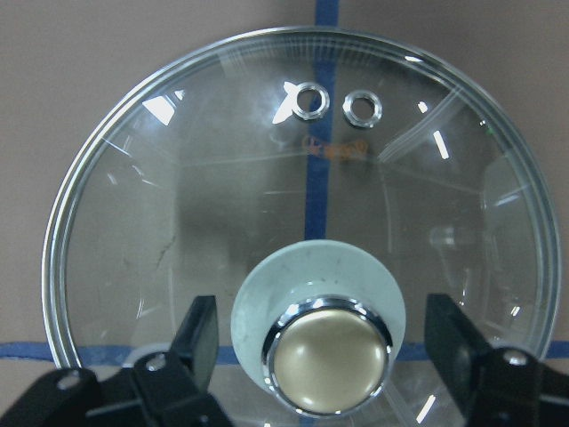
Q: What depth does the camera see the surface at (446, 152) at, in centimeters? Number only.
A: 19.4
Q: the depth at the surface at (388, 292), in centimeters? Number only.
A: 15.5
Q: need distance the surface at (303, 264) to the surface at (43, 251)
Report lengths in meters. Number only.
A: 0.120
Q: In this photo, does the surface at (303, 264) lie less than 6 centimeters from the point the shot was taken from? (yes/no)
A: No.
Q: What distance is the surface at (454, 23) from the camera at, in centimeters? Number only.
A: 18.3
